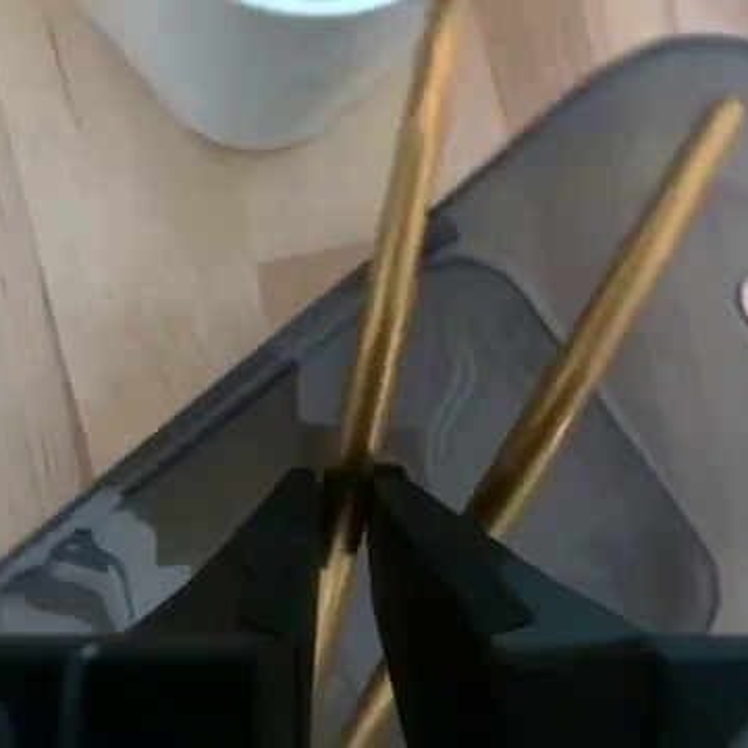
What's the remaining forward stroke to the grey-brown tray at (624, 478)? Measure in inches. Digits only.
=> 2.0
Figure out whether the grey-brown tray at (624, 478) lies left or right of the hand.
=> right
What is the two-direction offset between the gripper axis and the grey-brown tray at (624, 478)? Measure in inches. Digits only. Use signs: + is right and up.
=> 2.9, -1.0
